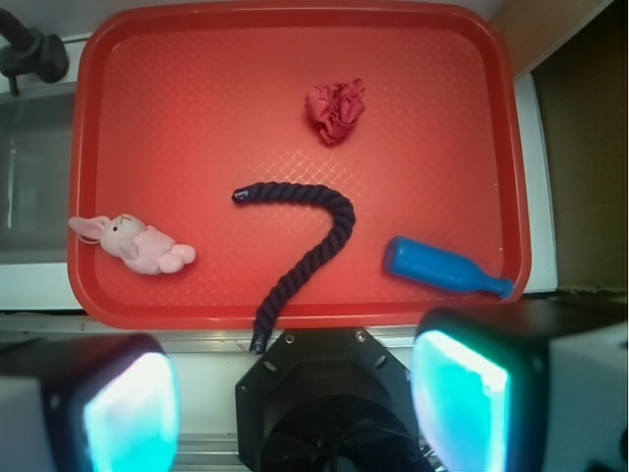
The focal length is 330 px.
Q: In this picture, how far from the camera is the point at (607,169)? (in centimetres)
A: Maybe 24.2 cm.
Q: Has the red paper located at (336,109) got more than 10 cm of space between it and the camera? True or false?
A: true
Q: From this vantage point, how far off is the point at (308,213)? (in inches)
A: It's 11.5 in away.
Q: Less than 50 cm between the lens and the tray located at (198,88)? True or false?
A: true
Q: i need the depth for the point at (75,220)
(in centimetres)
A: 26.8 cm.
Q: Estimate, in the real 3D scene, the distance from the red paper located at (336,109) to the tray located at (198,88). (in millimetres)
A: roughly 132 mm
